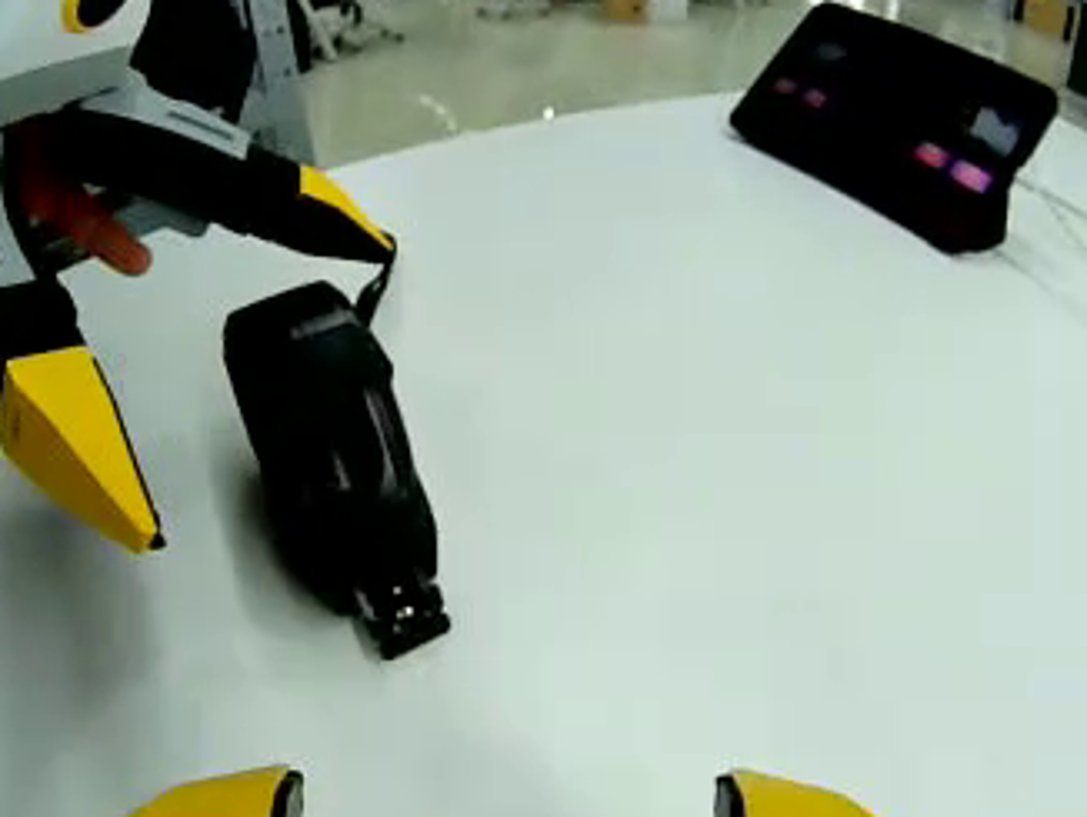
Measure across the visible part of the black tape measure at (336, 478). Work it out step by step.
Physical size ~ 11.0 cm
Opposite edges: (301, 287), (364, 628)
Size in the image = sqrt((364 - 301)**2 + (628 - 287)**2) = 347 px
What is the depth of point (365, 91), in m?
2.86
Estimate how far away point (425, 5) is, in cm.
384.0
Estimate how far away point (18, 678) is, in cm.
20.7
